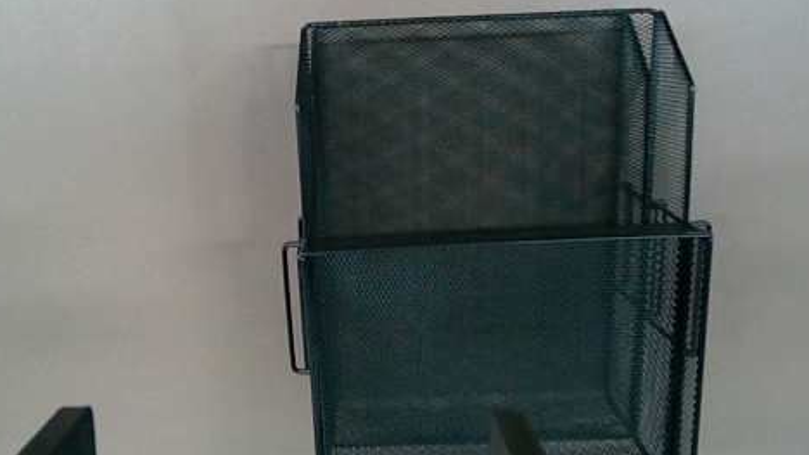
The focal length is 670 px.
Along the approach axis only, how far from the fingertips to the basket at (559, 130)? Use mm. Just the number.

377

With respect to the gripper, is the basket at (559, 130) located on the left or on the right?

right

